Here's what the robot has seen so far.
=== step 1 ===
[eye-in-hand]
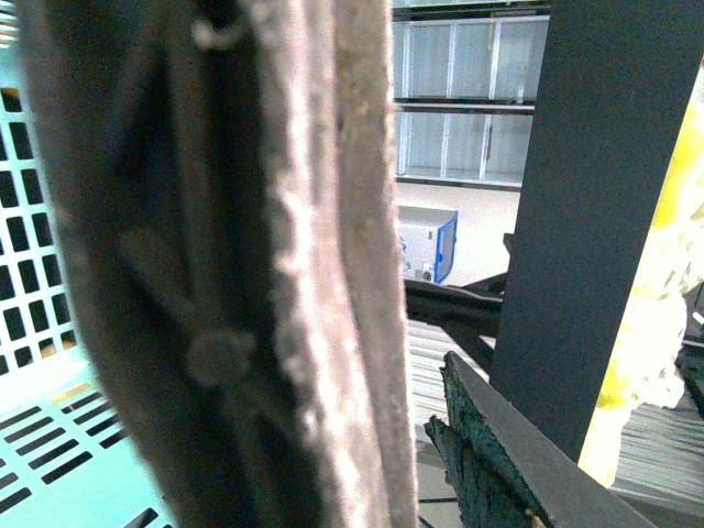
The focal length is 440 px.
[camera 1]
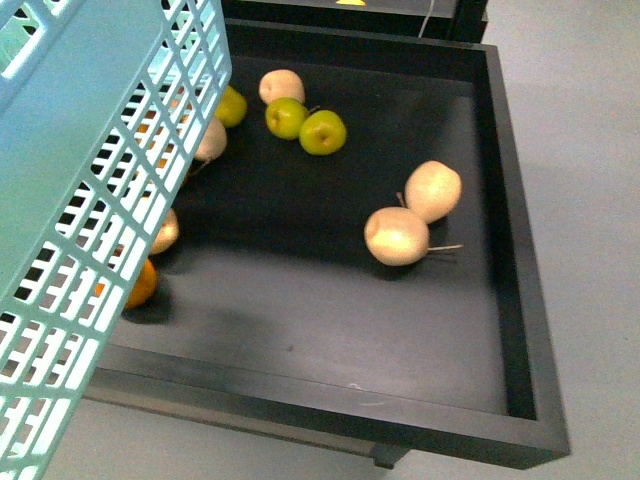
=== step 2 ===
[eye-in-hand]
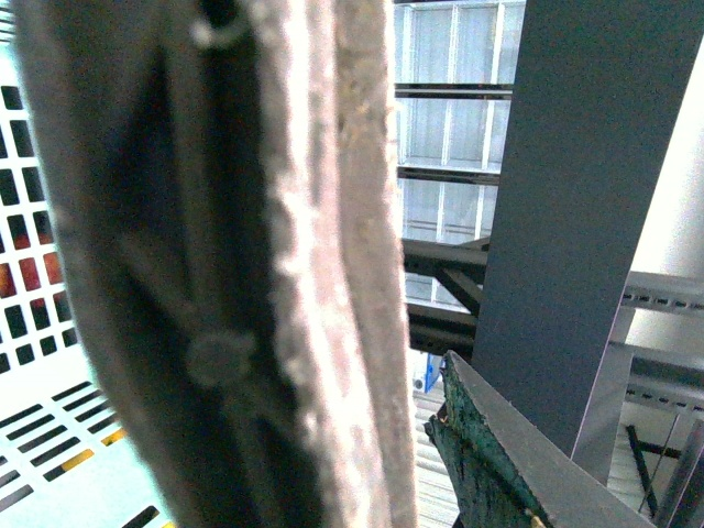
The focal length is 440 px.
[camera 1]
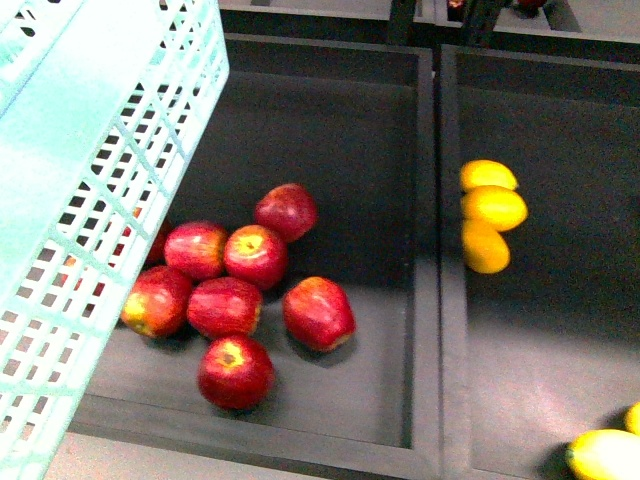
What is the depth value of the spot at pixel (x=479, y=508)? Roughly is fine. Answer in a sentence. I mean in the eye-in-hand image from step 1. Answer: The image puts the spot at pixel (x=479, y=508) at a depth of 8 centimeters.
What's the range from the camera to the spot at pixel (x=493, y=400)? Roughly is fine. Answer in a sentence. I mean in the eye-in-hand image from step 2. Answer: In camera coordinates, the spot at pixel (x=493, y=400) has a depth of 8 centimeters.
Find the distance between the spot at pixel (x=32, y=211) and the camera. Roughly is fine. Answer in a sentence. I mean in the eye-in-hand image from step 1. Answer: The distance from the camera to the spot at pixel (x=32, y=211) is 25 centimeters.
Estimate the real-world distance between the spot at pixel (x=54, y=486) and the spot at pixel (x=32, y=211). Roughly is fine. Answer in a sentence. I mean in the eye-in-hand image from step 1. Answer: The distance from the spot at pixel (x=54, y=486) to the spot at pixel (x=32, y=211) is 16 centimeters.
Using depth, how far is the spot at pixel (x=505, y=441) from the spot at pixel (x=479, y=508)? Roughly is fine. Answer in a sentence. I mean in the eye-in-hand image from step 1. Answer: Measured point to point, the spot at pixel (x=505, y=441) and the spot at pixel (x=479, y=508) are 2 centimeters apart.
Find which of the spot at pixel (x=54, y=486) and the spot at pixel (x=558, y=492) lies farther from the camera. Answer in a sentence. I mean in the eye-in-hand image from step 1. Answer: Comparing how far the spot at pixel (x=54, y=486) and the spot at pixel (x=558, y=492) are from the camera, the farther is the spot at pixel (x=54, y=486).
